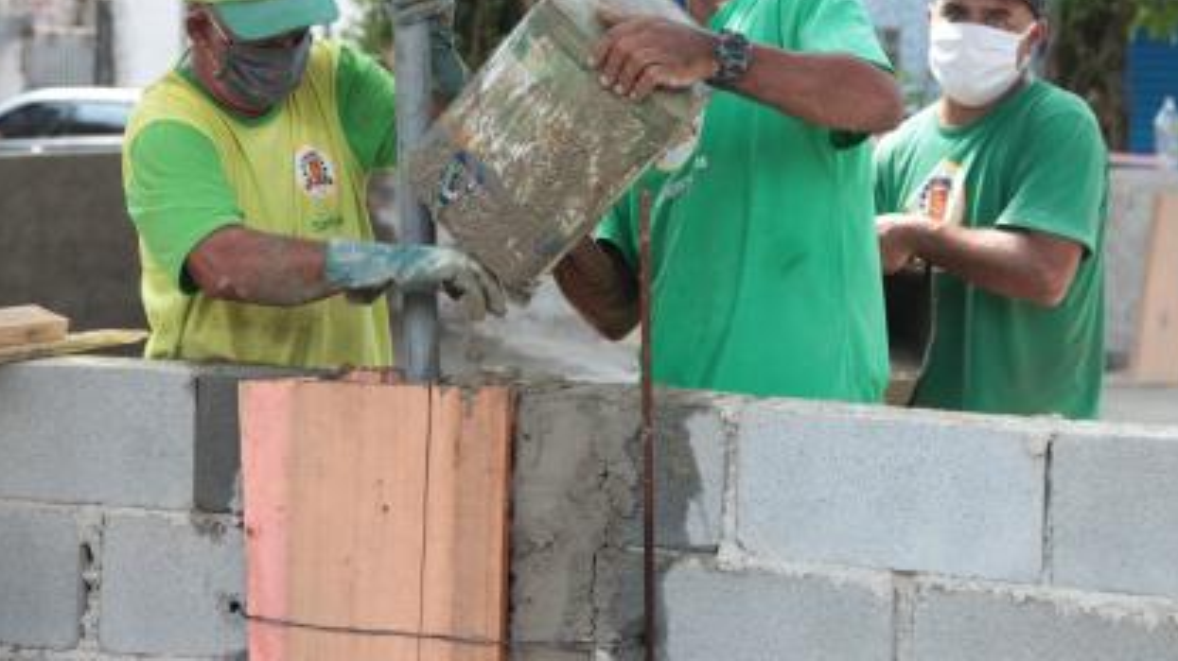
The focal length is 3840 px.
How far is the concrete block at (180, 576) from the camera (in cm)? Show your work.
Opposite edges: (101, 584), (244, 584)
Physical span ≈ 25.0 cm
Apparent span = 244 - 101 = 143 px
Distance = focal length · physical span / apparent span = 3840 · 25.0 / 143 = 671.3 cm
